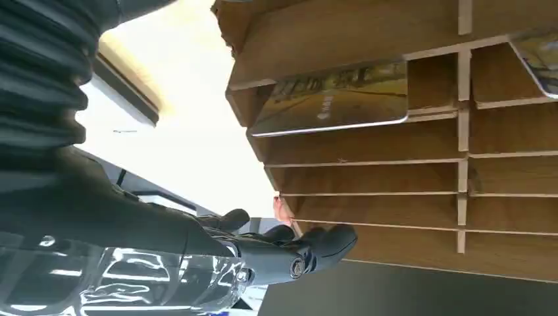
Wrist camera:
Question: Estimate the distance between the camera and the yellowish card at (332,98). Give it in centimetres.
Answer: Approx. 10 cm.

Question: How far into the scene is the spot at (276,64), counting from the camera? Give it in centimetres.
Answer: Approx. 13 cm.

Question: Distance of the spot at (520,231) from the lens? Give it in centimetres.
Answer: Approx. 14 cm.

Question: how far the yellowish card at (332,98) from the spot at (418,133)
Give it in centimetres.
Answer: Approx. 6 cm.

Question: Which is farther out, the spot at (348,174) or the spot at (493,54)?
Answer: The spot at (348,174).

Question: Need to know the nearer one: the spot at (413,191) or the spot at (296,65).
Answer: The spot at (296,65).

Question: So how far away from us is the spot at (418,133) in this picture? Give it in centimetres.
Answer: Approx. 14 cm.

